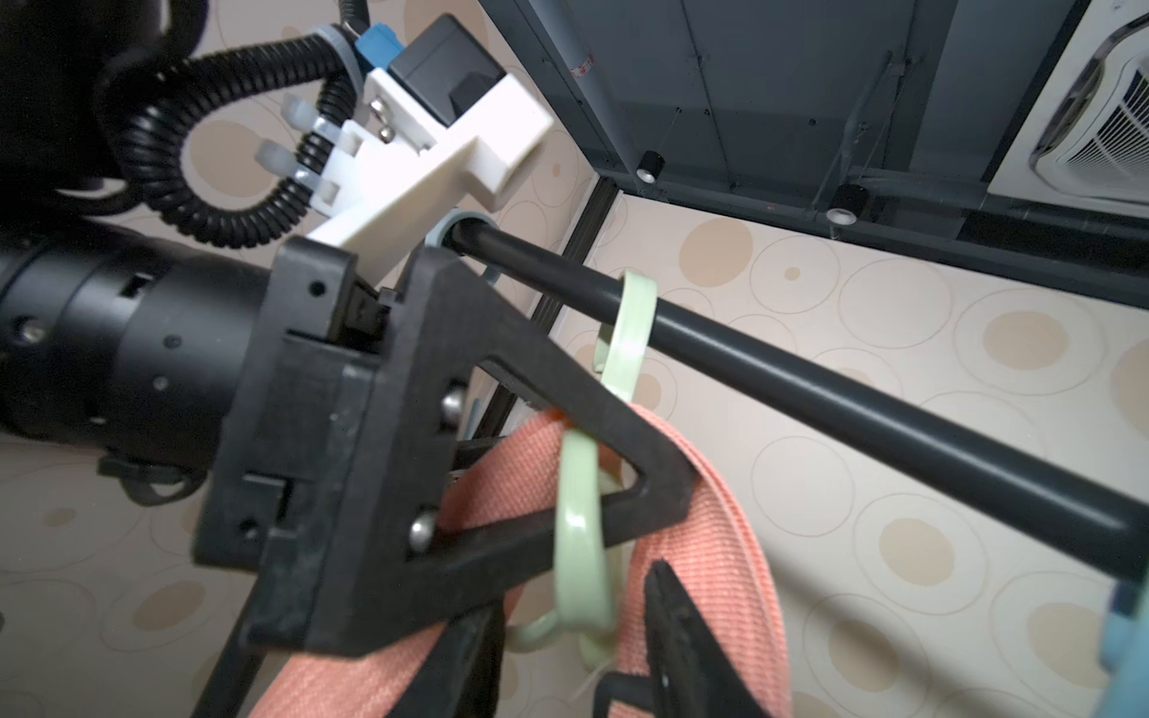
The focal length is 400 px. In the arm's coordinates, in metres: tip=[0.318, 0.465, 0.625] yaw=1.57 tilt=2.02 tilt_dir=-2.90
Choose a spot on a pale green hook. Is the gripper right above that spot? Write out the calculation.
Pale green hook: pixel (578, 540)
Spot straight below the gripper: (575, 585)
Gap right in the picture ≈ -0.006 m
Gap up in the picture ≈ -0.011 m, ignoring height (the point only appears above the landing spot because of the viewpoint)
Picture right, in the arm's axes = (cos(yaw), sin(yaw)) = (cos(1.57), sin(1.57)) = (0.001, 1.000)
Picture up, in the arm's axes = (-sin(yaw), cos(yaw)) = (-1.000, 0.001)
Move = gap right × picture right + gap up × picture up = -0.006 × (0.001, 1.000) + (-0.011) × (-1.000, 0.001) = (0.011, -0.006) m
Target = tip + move = (0.318, 0.465) + (0.011, -0.006) = (0.329, 0.459) m
Length of the move = √(0.011² + (-0.006)²) = 0.013 m
Lined up (within 0.02 m)? 0.013 < 0.02, so yes
